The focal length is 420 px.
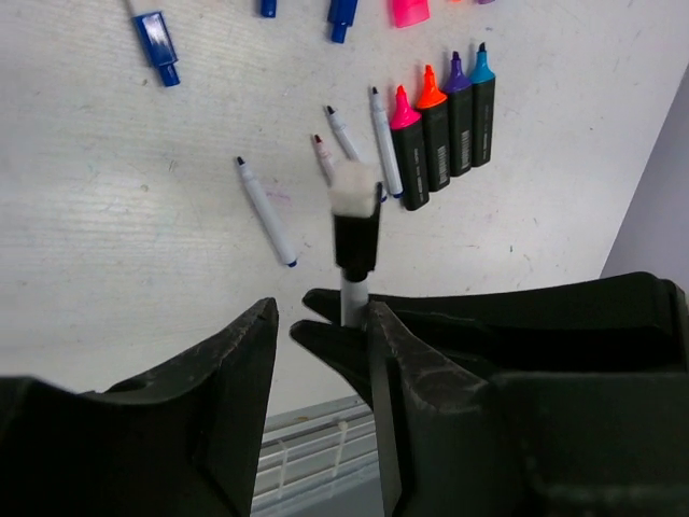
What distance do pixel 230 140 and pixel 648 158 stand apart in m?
0.655

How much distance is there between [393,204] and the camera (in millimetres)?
349

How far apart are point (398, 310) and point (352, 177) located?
0.237ft

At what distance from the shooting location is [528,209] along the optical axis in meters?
0.467

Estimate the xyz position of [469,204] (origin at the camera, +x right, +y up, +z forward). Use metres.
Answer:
(0.128, 0.056, 0.406)

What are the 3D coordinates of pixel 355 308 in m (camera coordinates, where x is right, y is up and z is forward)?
(0.007, -0.016, 0.145)

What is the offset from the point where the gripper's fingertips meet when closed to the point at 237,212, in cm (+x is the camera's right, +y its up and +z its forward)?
(-5.9, 4.9, 12.5)

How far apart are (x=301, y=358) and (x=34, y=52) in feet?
0.868

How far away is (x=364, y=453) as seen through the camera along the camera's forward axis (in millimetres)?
471

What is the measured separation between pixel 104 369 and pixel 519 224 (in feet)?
1.376

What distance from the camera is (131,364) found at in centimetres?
27.2

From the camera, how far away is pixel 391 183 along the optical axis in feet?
1.084

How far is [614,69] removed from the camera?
460 millimetres

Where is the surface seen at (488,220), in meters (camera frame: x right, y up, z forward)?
(0.155, 0.043, 0.432)

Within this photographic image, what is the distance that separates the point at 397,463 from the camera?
7.1 centimetres

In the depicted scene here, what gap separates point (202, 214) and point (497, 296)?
7.18 inches

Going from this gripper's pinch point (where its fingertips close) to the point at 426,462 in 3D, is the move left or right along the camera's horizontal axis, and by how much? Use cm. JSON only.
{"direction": "right", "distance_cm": 1.8}

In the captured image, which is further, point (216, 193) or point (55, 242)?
point (216, 193)

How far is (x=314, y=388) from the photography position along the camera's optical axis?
1.247ft

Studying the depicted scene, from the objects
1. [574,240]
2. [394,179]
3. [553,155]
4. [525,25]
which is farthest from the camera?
[574,240]

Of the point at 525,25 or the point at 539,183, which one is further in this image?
the point at 539,183

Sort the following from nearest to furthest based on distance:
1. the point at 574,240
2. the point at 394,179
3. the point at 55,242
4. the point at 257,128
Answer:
the point at 55,242 → the point at 257,128 → the point at 394,179 → the point at 574,240

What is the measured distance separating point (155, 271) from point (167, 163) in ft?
0.220

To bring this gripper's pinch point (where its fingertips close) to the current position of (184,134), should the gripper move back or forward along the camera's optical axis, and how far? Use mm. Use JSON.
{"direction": "forward", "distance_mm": 89}

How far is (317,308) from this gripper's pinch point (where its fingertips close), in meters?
0.026

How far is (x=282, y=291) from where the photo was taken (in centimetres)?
31.8

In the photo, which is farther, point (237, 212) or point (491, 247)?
point (491, 247)
